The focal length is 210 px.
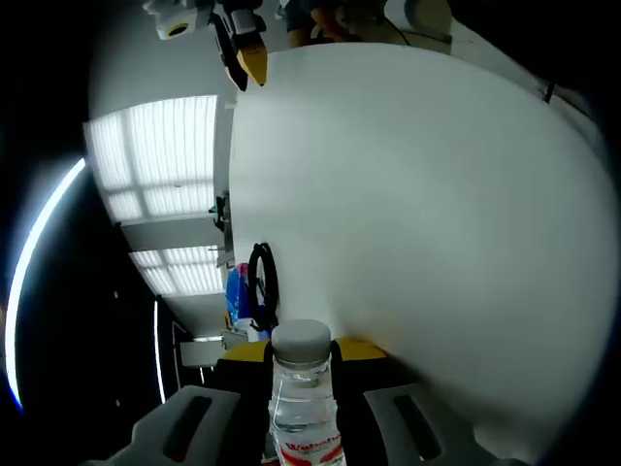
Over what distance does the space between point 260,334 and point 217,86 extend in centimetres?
218.3

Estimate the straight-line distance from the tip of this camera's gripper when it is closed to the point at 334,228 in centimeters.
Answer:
6.5

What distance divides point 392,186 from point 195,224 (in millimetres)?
3294

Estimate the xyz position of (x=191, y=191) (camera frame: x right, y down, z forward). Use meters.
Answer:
(-1.563, -0.719, 2.359)

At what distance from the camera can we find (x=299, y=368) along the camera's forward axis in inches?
3.74

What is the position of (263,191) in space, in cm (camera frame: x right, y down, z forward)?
(-7.8, -9.3, 34.1)

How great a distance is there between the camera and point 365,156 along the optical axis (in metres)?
0.097

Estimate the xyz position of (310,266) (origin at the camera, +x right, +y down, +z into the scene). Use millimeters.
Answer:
(2, 18, 172)

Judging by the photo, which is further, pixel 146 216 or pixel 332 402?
pixel 146 216

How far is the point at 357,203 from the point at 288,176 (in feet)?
0.413

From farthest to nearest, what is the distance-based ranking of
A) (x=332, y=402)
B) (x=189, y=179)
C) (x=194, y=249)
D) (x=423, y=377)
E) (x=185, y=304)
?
(x=185, y=304) > (x=194, y=249) > (x=189, y=179) > (x=332, y=402) > (x=423, y=377)

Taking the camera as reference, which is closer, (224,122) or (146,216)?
(224,122)

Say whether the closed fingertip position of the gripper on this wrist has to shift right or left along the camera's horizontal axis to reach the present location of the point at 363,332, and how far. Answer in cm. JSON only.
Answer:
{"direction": "right", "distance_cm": 3.4}

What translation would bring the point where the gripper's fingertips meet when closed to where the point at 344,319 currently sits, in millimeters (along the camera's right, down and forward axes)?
(26, -2, 1)

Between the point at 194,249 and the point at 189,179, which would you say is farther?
the point at 194,249

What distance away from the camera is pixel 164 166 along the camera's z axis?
6.290 ft

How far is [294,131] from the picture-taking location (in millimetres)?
188

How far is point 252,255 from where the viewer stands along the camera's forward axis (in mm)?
354

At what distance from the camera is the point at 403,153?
73 millimetres

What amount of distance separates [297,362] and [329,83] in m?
0.185

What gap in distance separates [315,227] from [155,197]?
3.025 metres

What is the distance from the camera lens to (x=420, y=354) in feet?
0.224

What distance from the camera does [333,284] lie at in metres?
0.138

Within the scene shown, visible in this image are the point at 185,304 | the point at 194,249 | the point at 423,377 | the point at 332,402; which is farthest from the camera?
the point at 185,304

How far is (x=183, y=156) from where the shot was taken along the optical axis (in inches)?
75.79

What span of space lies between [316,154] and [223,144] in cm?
231.4

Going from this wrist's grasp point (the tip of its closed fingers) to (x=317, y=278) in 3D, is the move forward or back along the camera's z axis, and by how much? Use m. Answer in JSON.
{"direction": "forward", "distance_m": 0.035}
